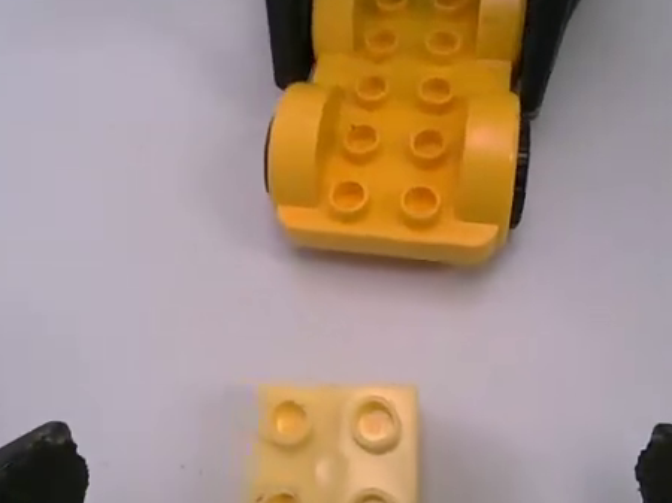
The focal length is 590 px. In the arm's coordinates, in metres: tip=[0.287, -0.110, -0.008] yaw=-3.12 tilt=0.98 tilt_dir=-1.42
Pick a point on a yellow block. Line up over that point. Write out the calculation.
Yellow block: pixel (333, 490)
Where the gripper would land: (370, 468)
Offset right in the image ≈ -0.007 m
Offset up in the image ≈ -0.004 m
Image right, in the arm's axes = (cos(yaw), sin(yaw)) = (cos(-3.12), sin(-3.12)) = (-1.000, -0.022)
Image up, in the arm's axes = (-sin(yaw), cos(yaw)) = (0.022, -1.000)
Move = offset right * image right + offset up * image up = -0.007 * (-1.000, -0.022) + (-0.004) * (0.022, -1.000) = (0.007, 0.004) m
New position = tip + move = (0.287, -0.110) + (0.007, 0.004) = (0.294, -0.106) m
Distance to move = sqrt(0.007^2 + 0.004^2) = 0.008 m
Lined up before moving (within 0.02 m)? 0.008 < 0.02, so yes
